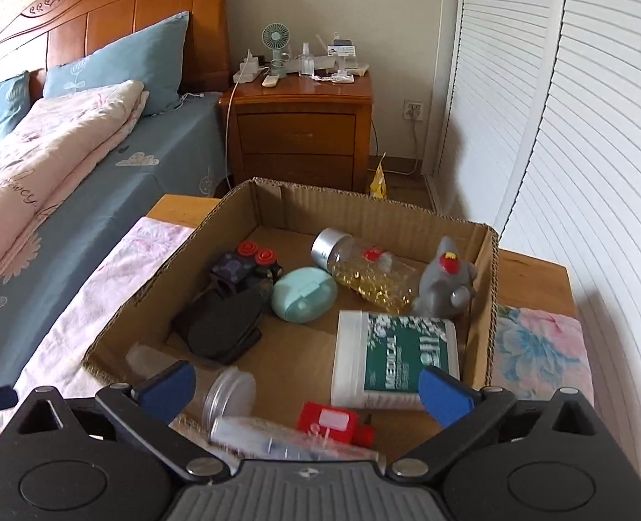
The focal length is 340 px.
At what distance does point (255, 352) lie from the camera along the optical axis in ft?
0.88

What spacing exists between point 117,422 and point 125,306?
0.19 meters

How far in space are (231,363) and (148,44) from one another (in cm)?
114.9

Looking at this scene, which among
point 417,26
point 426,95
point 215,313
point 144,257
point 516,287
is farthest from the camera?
point 426,95

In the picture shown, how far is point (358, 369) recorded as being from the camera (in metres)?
0.21

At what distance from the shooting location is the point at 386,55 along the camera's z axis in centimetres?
119.5

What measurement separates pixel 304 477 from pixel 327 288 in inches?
9.52

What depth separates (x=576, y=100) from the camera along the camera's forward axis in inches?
15.88

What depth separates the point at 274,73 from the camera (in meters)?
1.09

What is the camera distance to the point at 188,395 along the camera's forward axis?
0.12m

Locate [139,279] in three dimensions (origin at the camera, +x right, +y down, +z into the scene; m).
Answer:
(-0.202, 0.019, 0.354)

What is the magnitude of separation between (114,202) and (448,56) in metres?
1.26

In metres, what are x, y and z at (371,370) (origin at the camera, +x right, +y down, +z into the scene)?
(0.032, 0.068, 0.208)

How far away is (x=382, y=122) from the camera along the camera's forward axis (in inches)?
55.11

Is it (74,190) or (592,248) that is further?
(74,190)

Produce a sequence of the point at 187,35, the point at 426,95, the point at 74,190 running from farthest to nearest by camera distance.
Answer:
the point at 426,95, the point at 187,35, the point at 74,190

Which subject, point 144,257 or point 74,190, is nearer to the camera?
point 144,257

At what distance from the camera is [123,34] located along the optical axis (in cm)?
98.1

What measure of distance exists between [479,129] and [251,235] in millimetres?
890

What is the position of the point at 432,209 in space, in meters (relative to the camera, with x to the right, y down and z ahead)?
(0.463, -0.213, 1.383)

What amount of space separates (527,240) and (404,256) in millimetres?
420

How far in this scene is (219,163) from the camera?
1088 mm

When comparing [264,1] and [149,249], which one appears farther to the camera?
[264,1]
